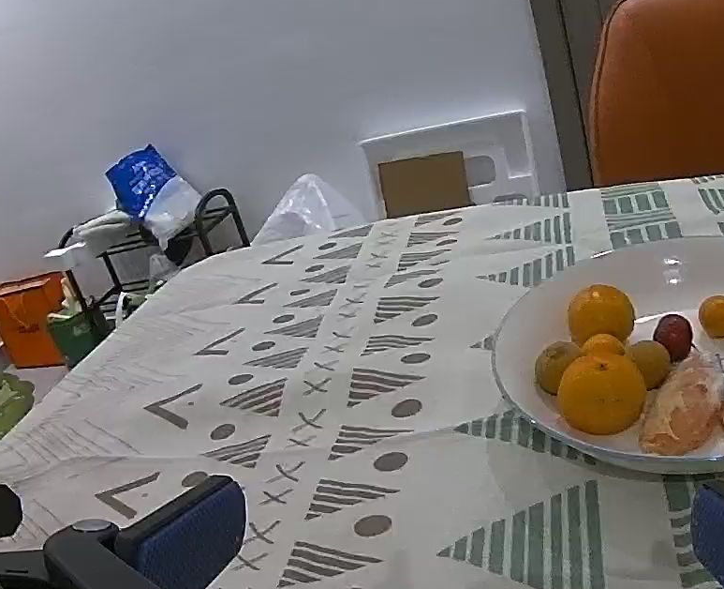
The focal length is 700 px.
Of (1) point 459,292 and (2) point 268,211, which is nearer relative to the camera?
(1) point 459,292

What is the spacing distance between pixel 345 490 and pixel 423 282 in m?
0.215

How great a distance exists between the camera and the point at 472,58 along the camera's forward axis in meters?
1.761

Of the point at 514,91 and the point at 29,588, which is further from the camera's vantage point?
the point at 514,91

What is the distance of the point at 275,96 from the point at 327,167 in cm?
26.0

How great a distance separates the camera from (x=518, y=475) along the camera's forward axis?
324 mm

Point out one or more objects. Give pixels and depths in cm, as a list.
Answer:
- patterned tablecloth (351,408): 42.4 cm

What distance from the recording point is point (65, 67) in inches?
83.91

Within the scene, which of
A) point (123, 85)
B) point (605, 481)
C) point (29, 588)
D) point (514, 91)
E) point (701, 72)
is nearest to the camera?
point (29, 588)

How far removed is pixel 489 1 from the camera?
167.5 cm

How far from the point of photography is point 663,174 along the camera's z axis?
0.751m

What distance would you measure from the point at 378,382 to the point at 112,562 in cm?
35.8

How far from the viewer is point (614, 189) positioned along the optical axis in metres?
0.613

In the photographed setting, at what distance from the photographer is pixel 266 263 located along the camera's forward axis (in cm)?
70.7

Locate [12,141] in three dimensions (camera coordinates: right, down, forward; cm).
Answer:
(-131.4, -56.6, 233.4)

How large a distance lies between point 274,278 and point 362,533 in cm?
37.0

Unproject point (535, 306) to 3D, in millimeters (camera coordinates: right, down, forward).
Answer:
(101, 7, 400)

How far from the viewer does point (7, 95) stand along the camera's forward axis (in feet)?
7.387
